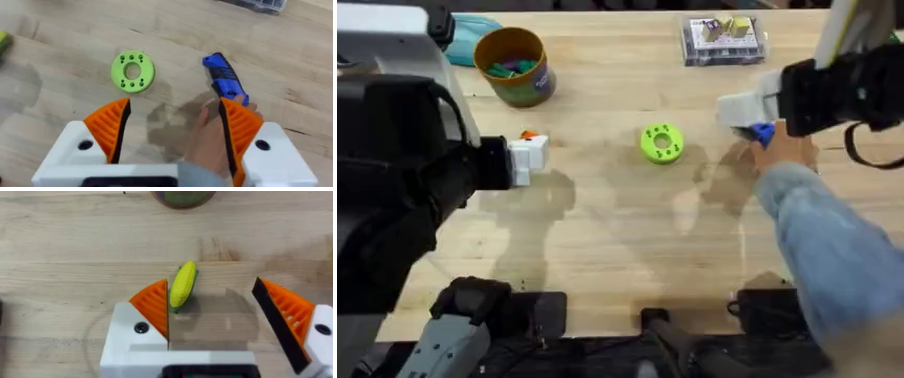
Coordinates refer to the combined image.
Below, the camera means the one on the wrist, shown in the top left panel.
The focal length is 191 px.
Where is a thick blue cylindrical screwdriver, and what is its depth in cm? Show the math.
Position in the image: (223, 82)
Edge pixels: (213, 88), (236, 75)
Span in the image = √((236 − 213)² + (88 − 75)²) = 26 px
Actual span ≈ 4.8 cm
Distance from the camera = focal length × actual span / span in the image = 191 × 4.8 / 26 = 35.3 cm
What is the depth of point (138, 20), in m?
0.390
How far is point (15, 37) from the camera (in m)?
0.380
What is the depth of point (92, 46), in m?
0.390
